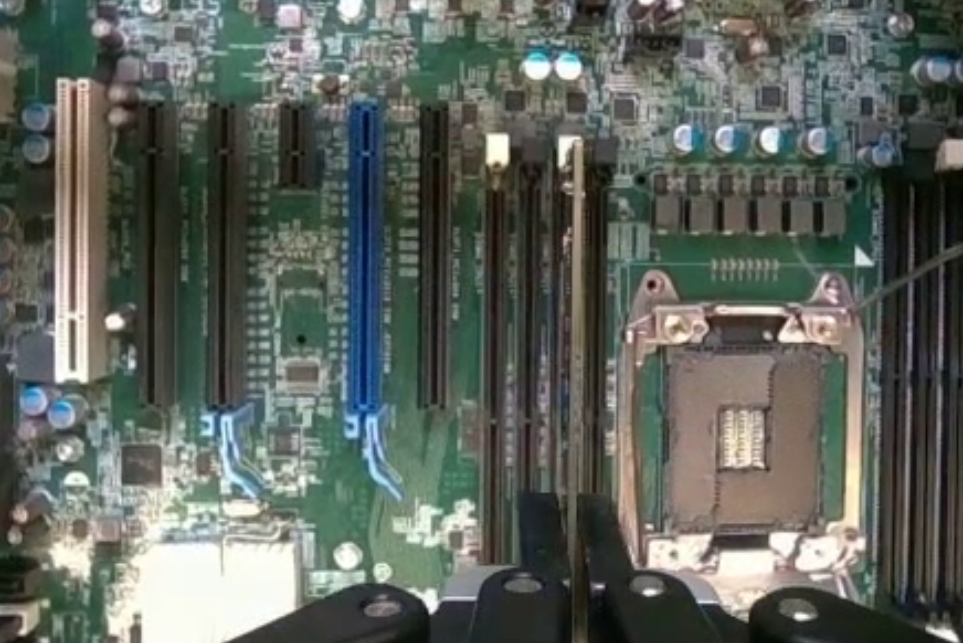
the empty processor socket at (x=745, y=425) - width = 4.8 cm
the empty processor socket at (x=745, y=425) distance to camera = 26.9 cm
